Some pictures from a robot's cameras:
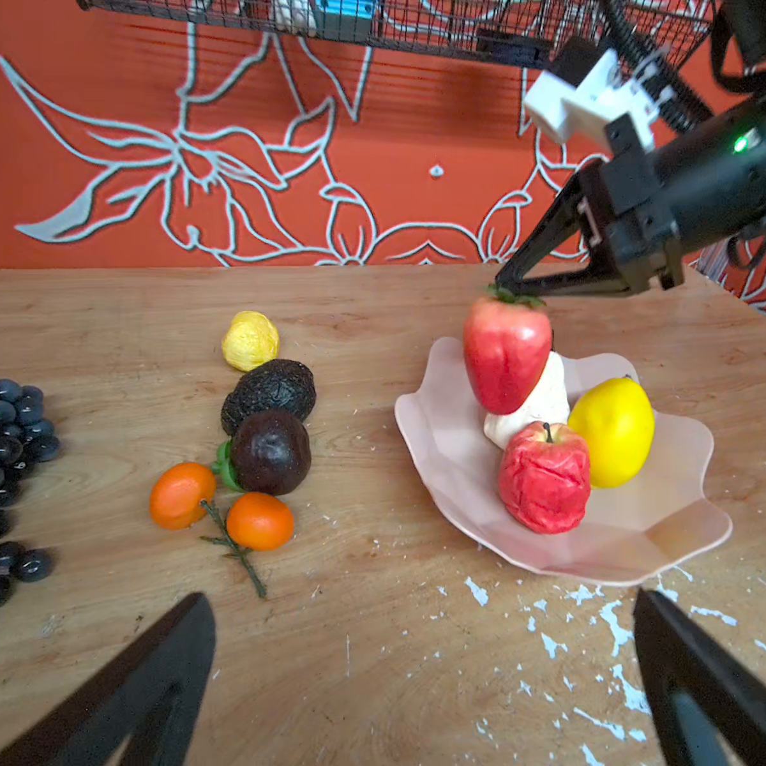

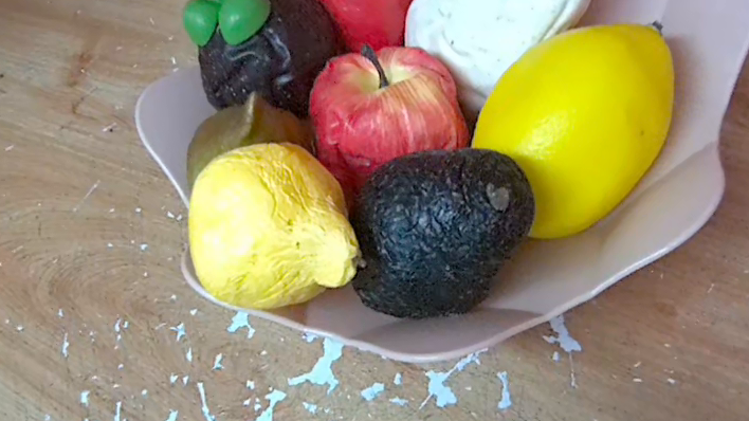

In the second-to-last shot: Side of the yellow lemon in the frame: right.
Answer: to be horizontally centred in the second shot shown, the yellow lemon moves left.
